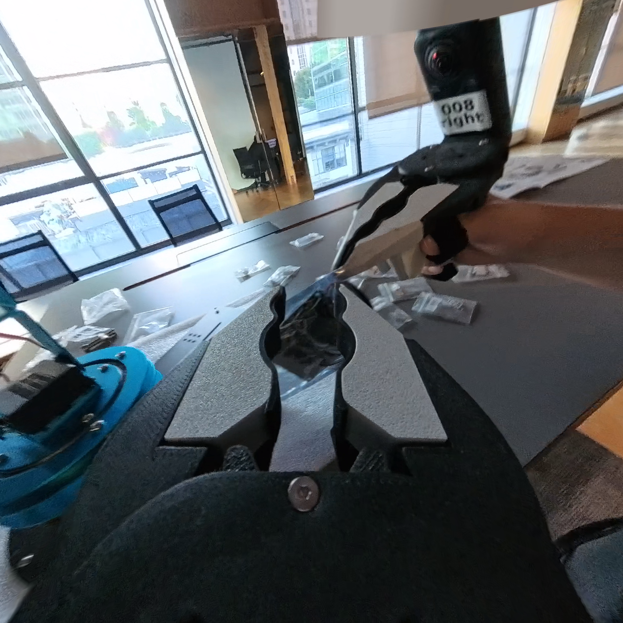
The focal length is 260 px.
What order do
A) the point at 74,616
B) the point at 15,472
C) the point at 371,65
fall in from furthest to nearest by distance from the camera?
the point at 371,65, the point at 15,472, the point at 74,616

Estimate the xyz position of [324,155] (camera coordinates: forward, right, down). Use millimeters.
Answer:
(3743, 188, -2233)

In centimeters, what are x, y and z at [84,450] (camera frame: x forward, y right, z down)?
(15.1, -13.1, 8.0)

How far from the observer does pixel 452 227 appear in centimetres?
18.6

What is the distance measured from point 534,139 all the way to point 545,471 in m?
6.31

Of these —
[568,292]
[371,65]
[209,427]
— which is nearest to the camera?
[209,427]

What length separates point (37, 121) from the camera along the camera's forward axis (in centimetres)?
237.4

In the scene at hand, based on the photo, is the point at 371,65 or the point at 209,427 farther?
the point at 371,65

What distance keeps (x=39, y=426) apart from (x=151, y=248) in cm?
366.0

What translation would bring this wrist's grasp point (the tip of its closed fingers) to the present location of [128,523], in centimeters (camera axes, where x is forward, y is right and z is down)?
(-10.6, -3.2, 5.2)

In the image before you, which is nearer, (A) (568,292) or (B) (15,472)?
(B) (15,472)

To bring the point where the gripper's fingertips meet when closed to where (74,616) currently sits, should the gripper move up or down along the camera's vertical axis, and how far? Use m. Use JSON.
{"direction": "down", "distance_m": 0.058}

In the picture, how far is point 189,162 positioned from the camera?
305.5 centimetres

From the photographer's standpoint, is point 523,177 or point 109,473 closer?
point 109,473

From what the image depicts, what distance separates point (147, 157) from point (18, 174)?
1117 mm

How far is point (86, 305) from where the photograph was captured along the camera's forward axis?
49.2cm

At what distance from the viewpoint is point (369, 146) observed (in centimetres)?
397.6

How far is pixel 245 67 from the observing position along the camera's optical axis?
242.8cm

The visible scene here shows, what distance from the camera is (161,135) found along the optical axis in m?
2.83

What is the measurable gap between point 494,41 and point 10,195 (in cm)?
392.9

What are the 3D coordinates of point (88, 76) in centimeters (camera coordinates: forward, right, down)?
(240.4, -205.5, -216.2)

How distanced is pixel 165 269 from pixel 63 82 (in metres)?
3.26

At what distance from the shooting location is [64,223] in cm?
278.3

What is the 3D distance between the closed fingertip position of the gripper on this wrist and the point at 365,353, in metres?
0.07

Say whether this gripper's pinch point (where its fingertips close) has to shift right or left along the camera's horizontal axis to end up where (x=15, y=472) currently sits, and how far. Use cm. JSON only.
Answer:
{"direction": "left", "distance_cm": 16.7}

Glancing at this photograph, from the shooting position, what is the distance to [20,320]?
16.4 centimetres

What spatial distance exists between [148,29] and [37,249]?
2.29 m
